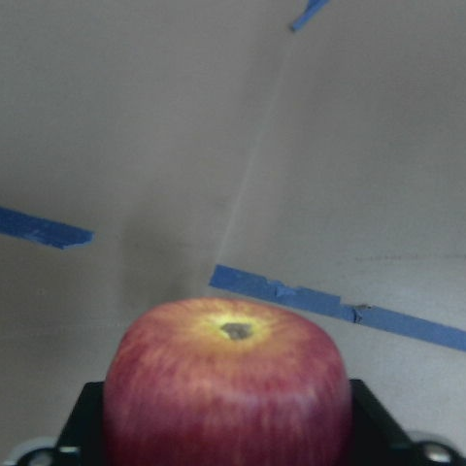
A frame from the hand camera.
What lateral offset separates the red apple from the gripper's fingertips? Answer in mm.
Answer: left by 3 mm
How much up or down, in gripper terms, separates the jaws' aim from the red apple? Answer in mm.
Answer: up by 14 mm
